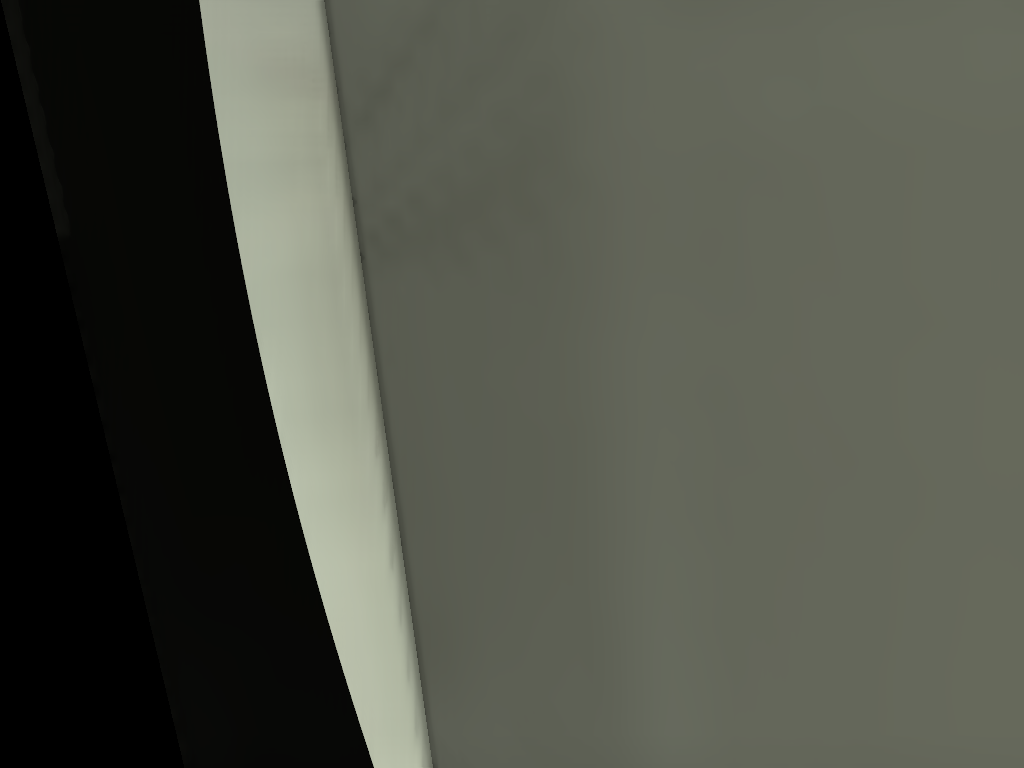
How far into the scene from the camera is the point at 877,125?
16.9 centimetres

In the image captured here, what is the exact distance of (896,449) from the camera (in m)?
0.181

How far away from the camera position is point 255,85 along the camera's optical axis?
0.424m

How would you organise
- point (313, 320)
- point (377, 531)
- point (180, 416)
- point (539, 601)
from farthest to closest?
point (377, 531) → point (313, 320) → point (539, 601) → point (180, 416)

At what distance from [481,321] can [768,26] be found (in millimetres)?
191

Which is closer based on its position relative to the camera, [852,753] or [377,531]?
[852,753]

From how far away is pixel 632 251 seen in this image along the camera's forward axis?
249 millimetres

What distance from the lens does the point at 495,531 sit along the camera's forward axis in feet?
1.263

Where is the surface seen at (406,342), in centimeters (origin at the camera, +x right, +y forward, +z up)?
(-6.1, 43.6, 2.4)

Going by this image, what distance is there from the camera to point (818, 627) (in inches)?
8.41

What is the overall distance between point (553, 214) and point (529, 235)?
0.065 ft

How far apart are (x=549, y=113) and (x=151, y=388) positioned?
24.3 cm

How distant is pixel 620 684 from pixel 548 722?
85mm

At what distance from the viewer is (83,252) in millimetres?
119

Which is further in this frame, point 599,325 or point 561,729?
point 561,729

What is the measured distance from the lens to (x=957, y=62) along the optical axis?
0.497 ft

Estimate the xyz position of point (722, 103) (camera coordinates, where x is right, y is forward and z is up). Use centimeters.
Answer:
(5.7, 20.4, 7.7)

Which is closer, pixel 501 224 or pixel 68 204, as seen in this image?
pixel 68 204

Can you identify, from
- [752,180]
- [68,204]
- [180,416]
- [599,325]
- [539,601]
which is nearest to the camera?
[180,416]

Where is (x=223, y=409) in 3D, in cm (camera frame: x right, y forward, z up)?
(-1.0, 2.6, -0.1)

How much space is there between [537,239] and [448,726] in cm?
36.9

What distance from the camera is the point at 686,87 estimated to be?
0.702 feet

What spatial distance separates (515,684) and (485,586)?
2.12 inches
